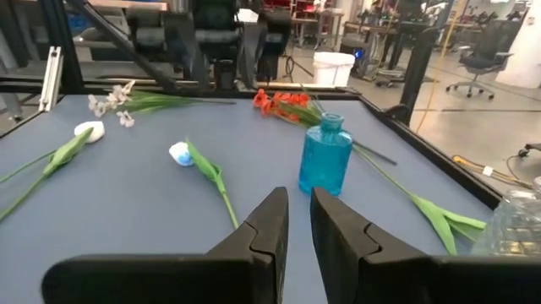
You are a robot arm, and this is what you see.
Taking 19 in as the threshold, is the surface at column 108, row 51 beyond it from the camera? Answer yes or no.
yes

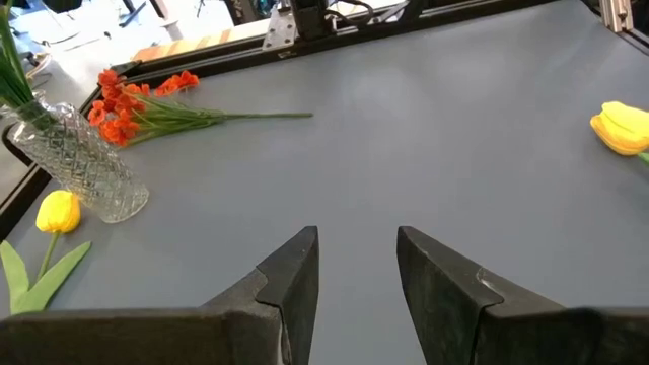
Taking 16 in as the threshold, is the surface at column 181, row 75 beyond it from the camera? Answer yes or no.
yes

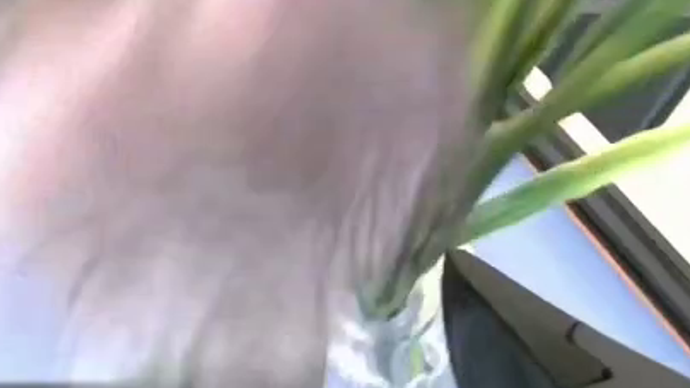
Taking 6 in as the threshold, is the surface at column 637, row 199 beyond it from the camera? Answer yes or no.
yes

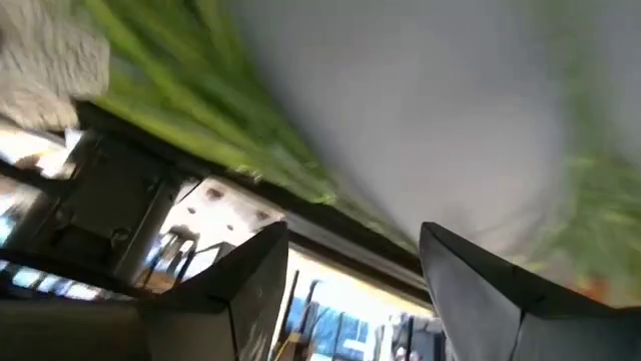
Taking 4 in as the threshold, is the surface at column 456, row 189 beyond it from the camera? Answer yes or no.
yes

